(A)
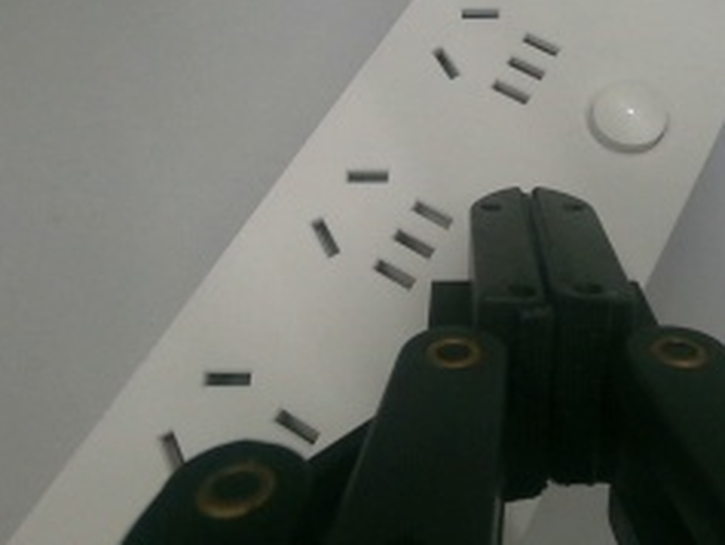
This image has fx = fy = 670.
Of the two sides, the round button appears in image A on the right.
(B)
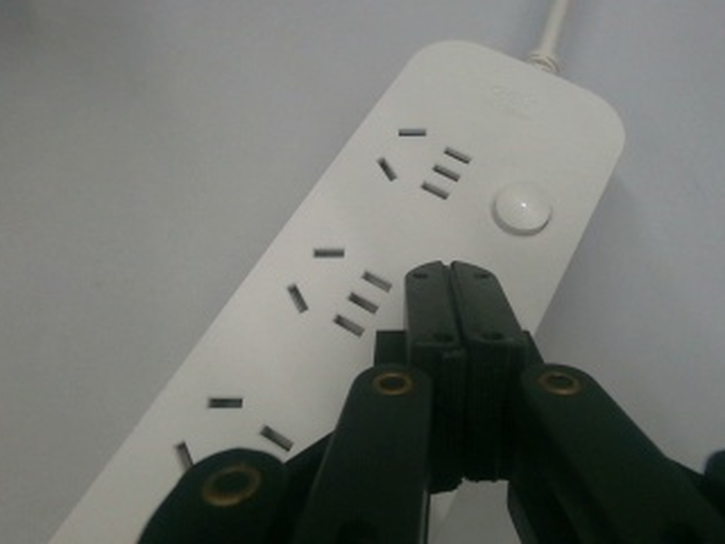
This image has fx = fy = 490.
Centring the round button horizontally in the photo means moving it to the left.
